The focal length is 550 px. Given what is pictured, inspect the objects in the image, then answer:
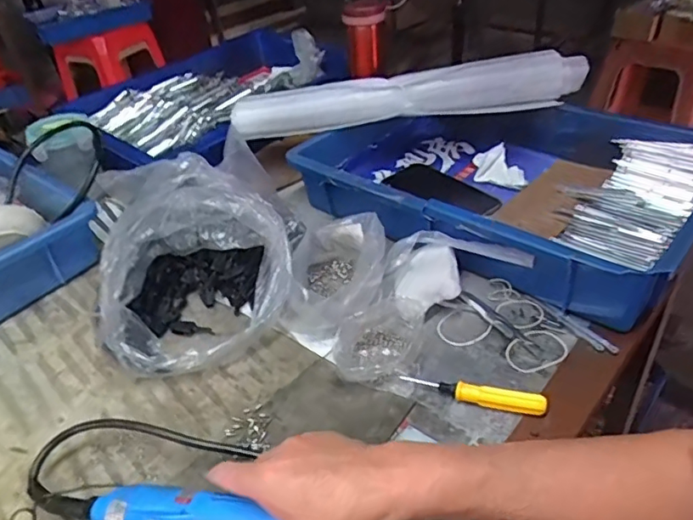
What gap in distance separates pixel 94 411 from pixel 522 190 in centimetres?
50.6

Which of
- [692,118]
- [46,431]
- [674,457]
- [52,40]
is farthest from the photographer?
[52,40]

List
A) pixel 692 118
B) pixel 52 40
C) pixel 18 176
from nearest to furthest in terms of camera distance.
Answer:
pixel 18 176
pixel 692 118
pixel 52 40

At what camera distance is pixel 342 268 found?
595 millimetres

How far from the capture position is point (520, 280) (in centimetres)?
51.9

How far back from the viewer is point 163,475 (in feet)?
1.387

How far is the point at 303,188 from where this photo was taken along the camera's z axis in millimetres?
694

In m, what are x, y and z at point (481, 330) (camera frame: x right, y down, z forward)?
(0.122, 0.065, 0.499)

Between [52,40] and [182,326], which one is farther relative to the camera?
[52,40]

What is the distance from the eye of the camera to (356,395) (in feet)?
1.507

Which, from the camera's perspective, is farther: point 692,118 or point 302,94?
point 692,118

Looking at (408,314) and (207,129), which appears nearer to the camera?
(408,314)

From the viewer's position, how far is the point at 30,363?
530 mm

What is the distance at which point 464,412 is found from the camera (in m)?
0.437

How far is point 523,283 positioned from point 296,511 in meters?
0.312

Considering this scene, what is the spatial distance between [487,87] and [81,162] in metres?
0.523

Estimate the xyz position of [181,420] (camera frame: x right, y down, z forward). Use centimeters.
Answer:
(-13.9, 13.5, 46.1)

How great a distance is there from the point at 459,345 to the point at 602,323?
12.7 centimetres

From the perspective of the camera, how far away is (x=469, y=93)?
2.104ft

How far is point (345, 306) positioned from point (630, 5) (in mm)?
1045

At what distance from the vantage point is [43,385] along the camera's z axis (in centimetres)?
50.7

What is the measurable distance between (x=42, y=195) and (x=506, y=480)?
23.99 inches

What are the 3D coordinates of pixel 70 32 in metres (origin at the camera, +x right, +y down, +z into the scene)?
(-0.918, -0.757, 1.827)
